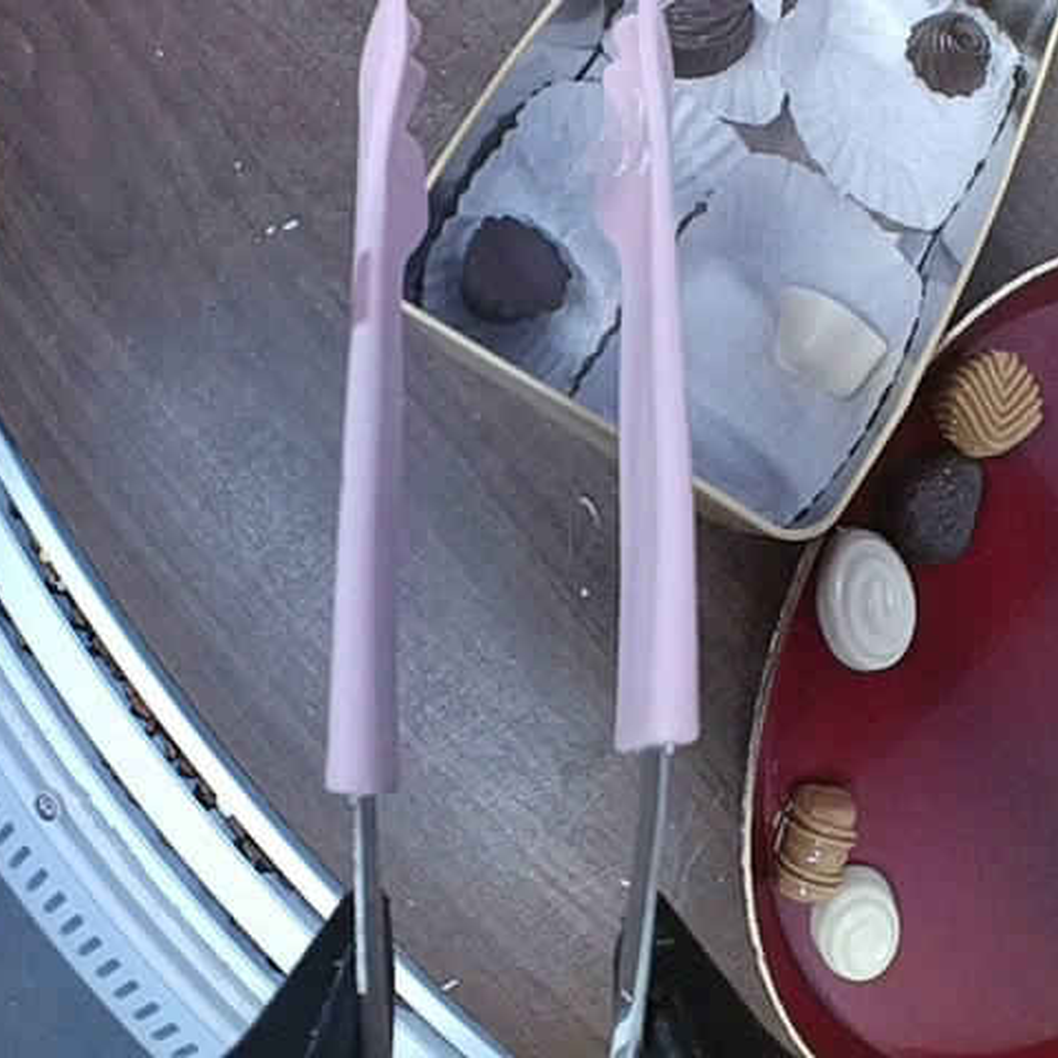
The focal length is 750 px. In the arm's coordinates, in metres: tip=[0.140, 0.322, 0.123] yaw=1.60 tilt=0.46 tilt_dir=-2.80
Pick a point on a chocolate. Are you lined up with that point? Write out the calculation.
Chocolate: at (948, 45)
Spot straight below the gripper: (562, 727)
Gap right in the picture ≈ 0.126 m
Gap up in the picture ≈ 0.198 m
Picture right, in the arm's axes = (cos(yaw), sin(yaw)) = (cos(1.60), sin(1.60)) = (-0.029, 1.000)
Picture up, in the arm's axes = (-sin(yaw), cos(yaw)) = (-1.000, -0.029)
Move = gap right * picture right + gap up * picture up = 0.126 * (-0.029, 1.000) + 0.198 * (-1.000, -0.029) = (-0.202, 0.120) m
Target = tip + move = (0.140, 0.322) + (-0.202, 0.120) = (-0.062, 0.442) m
Length of the move = sqrt((-0.202)^2 + 0.120^2) = 0.235 m
Lined up (within 0.02 m)? 0.235 >= 0.02, so no
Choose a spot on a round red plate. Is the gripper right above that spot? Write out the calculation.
Round red plate: at (1041, 909)
Spot straight below the gripper: (562, 727)
Gap right in the picture ≈ 0.163 m
Gap up in the picture ≈ -0.074 m
Picture right, in the arm's axes = (cos(yaw), sin(yaw)) = (cos(1.60), sin(1.60)) = (-0.029, 1.000)
Picture up, in the arm's axes = (-sin(yaw), cos(yaw)) = (-1.000, -0.029)
Move = gap right * picture right + gap up * picture up = 0.163 * (-0.029, 1.000) + (-0.074) * (-1.000, -0.029) = (0.069, 0.165) m
Target = tip + move = (0.140, 0.322) + (0.069, 0.165) = (0.209, 0.487) m
Length of the move = sqrt(0.069^2 + 0.165^2) = 0.179 m
Lined up (within 0.02 m)? 0.179 >= 0.02, so no
